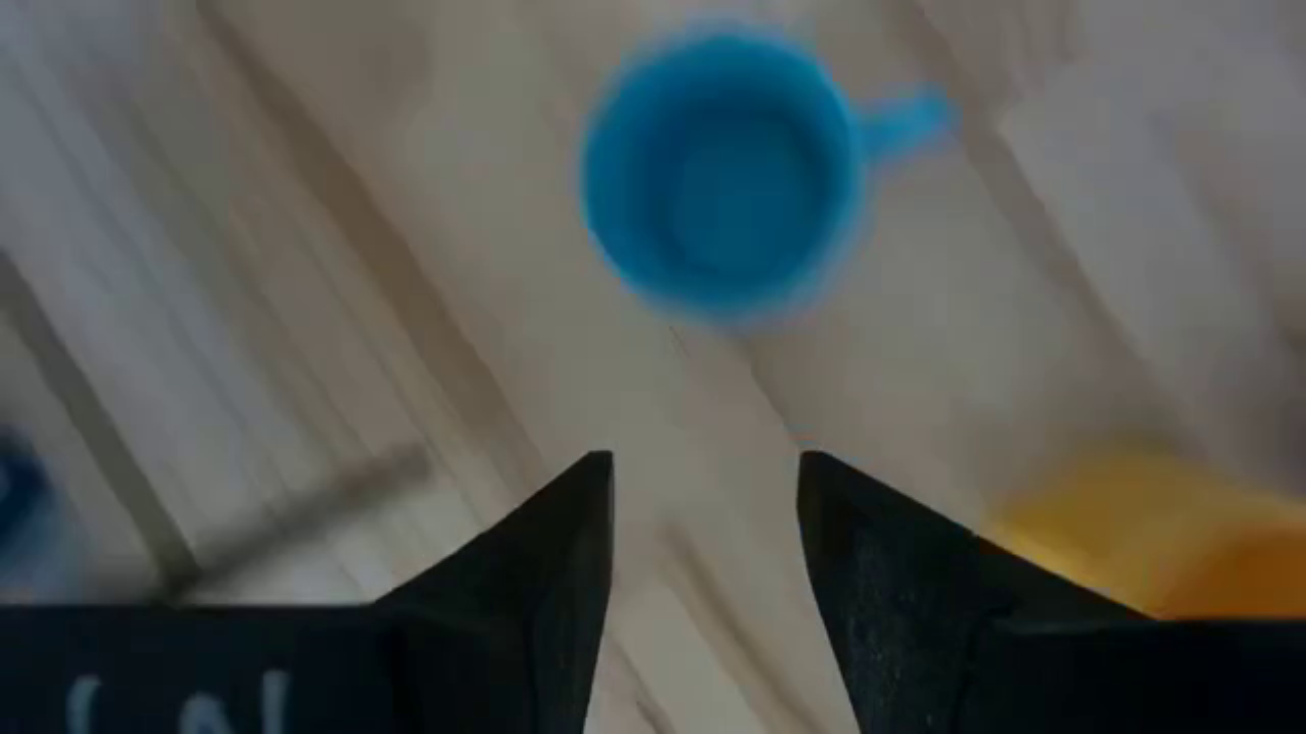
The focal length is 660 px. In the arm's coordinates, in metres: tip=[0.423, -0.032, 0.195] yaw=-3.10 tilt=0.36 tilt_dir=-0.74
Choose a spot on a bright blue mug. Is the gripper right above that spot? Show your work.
Bright blue mug: at (713, 174)
Going straight down, the gripper lands at: (795, 374)
Gap right in the image ≈ -0.035 m
Gap up in the image ≈ 0.089 m
Image right, in the arm's axes = (cos(yaw), sin(yaw)) = (cos(-3.10), sin(-3.10)) = (-0.999, -0.042)
Image up, in the arm's axes = (-sin(yaw), cos(yaw)) = (0.042, -0.999)
Move = gap right × image right + gap up × image up = -0.035 × (-0.999, -0.042) + 0.089 × (0.042, -0.999) = (0.039, -0.087) m
New position = tip + move = (0.423, -0.032) + (0.039, -0.087) = (0.462, -0.119) m
Length of the move = √(0.039² + (-0.087)²) = 0.095 m
Lined up (within 0.02 m)? 0.095 ≥ 0.02, so no
